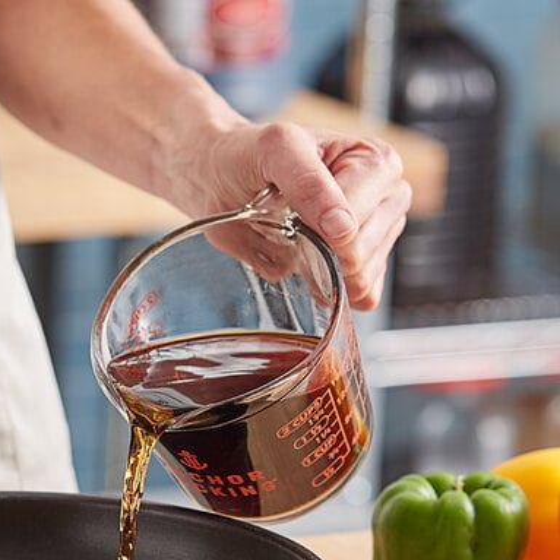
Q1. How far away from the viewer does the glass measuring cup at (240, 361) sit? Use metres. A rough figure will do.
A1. 1.2 m

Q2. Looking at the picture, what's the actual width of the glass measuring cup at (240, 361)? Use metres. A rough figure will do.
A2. 0.1 m

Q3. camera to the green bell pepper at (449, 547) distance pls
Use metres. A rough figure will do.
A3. 1.3 m

